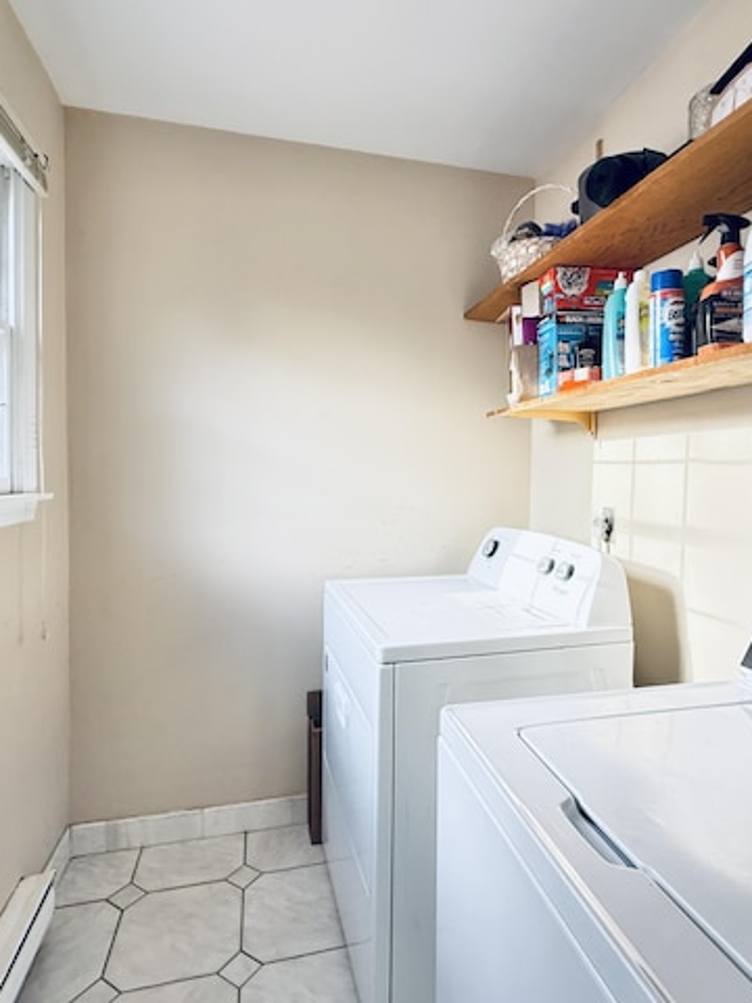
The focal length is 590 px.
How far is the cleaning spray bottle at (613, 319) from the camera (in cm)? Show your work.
Endpoints: (617, 273), (611, 378)
Physical span ≈ 24.4 cm
Span in pixels = √((617 - 611)² + (378 - 273)²) = 105 px
Distance from the camera = focal length · physical span / span in pixels = 590 · 24.4 / 105 = 137.1 cm
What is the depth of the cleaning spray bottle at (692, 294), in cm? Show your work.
Endpoints: (694, 247), (694, 354)
Physical span ≈ 21.9 cm
Span in pixels = 354 - 247 = 107 px
Distance from the camera = focal length · physical span / span in pixels = 590 · 21.9 / 107 = 120.8 cm
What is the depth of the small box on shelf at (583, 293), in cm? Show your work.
Endpoints: (538, 281), (617, 275)
Physical span ≈ 21.5 cm
Span in pixels = √((617 - 538)² + (281 - 275)²) = 79 px
Distance from the camera = focal length · physical span / span in pixels = 590 · 21.5 / 79 = 160.6 cm
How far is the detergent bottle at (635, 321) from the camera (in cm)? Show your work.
Endpoints: (637, 270), (635, 372)
Physical span ≈ 22.0 cm
Span in pixels = √((637 - 635)² + (372 - 270)²) = 102 px
Distance from the camera = focal length · physical span / span in pixels = 590 · 22.0 / 102 = 127.3 cm
